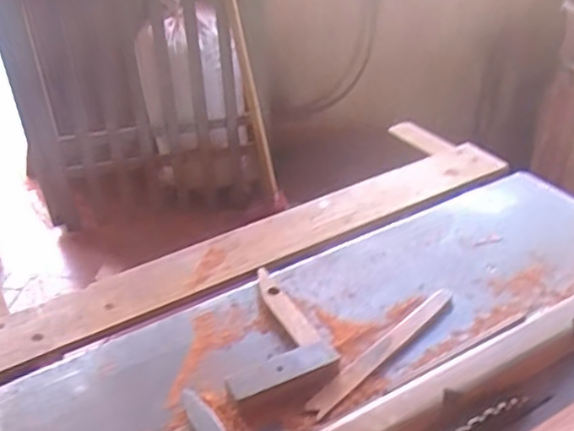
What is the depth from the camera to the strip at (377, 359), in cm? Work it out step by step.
Opposite edges: (312, 412), (448, 290)
Actual span across the line of sight ≈ 21.4 cm
Span in the image = √((448 - 312)² + (412 - 290)²) = 183 px
Focal length ≈ 640 px
Distance = focal length · actual span / span in the image = 640 · 21.4 / 183 = 74.8 cm
